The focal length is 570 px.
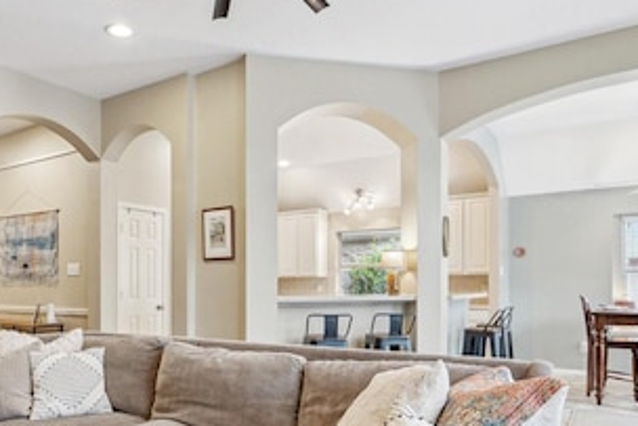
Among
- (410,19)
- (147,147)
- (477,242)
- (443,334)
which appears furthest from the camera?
(477,242)

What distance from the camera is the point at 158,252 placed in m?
6.68

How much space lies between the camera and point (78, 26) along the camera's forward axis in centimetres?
415

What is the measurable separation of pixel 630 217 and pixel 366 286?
348 cm

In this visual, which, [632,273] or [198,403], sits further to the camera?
[632,273]

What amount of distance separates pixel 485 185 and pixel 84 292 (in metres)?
5.42

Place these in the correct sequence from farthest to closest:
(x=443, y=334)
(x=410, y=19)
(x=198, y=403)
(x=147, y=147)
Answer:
(x=147, y=147) → (x=443, y=334) → (x=410, y=19) → (x=198, y=403)

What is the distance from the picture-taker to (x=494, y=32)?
4.45 m

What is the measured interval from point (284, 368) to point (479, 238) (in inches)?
232

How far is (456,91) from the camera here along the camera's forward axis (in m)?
5.12

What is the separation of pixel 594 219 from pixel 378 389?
6364 mm

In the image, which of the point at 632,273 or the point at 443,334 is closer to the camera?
the point at 443,334

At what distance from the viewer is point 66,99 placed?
210 inches

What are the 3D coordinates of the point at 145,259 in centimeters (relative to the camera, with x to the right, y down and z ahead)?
(-203, 56, 644)

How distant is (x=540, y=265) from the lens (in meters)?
7.68

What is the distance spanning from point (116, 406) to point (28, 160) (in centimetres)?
492

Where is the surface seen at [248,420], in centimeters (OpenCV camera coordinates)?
(-32, 94, 242)

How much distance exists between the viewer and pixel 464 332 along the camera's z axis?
6.74 meters

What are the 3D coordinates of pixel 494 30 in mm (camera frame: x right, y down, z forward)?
(1241, -1278, 4411)

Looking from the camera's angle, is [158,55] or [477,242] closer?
[158,55]

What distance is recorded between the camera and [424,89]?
204 inches

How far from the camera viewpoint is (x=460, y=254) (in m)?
7.98

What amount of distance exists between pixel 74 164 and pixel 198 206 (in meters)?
2.28
